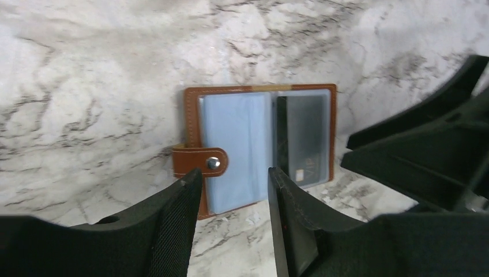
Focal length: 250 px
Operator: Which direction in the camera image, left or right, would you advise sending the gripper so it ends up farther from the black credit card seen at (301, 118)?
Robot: left
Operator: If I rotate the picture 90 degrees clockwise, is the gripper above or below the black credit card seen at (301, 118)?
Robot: above
